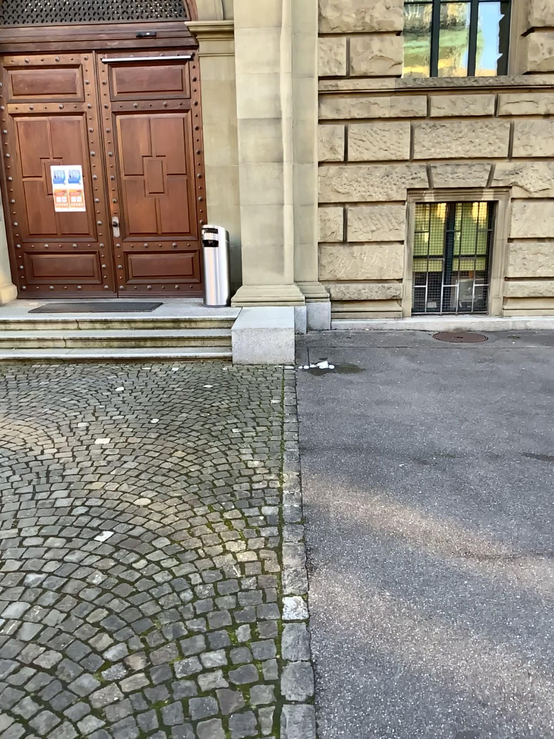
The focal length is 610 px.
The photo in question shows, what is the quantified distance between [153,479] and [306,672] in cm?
185

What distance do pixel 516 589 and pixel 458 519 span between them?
620mm

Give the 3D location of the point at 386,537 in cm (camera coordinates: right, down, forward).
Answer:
(56, 89, 309)

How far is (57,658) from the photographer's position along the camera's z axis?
232cm

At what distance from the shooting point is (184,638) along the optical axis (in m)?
2.40

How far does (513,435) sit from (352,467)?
1.31 metres

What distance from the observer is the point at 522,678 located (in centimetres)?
217

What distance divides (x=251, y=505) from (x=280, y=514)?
20 cm

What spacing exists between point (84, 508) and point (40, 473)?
2.04 ft

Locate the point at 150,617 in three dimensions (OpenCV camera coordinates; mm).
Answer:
(-517, 1053, 2516)

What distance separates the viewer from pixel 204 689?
2.15m

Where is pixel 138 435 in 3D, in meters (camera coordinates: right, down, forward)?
(-1.01, 0.55, 4.49)

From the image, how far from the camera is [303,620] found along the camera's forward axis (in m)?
2.49

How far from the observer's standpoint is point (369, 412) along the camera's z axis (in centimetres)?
491

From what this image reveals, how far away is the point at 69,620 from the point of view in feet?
8.27

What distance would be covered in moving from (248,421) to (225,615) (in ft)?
7.42

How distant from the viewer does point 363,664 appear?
2.25 metres

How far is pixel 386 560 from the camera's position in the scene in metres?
2.89
